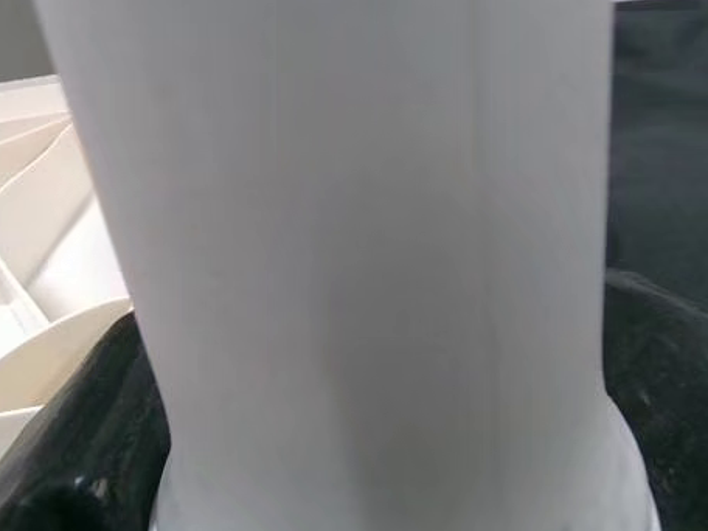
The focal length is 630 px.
Is the separation between the point at (423,72) and the camera under 3cm? no
What's the camera's distance to the point at (207,508), in cm? 6.1cm
I'd like to know the distance between the point at (632,438) and the point at (207,508). (Unit: cm) 4.3cm
depth of the point at (697,367)
(Unit: cm) 6.3cm
So how far away from us is the point at (109,423) in this picture, in cm? 6.1cm
Give me the range from the camera to the point at (657,345). (Unit: cm) 6.7cm
which one closer to camera, the point at (632,438) or the point at (702,8)? the point at (632,438)
Measure the point at (657,345) to the point at (423,72), straight line. (Unit: cm) 4.2cm
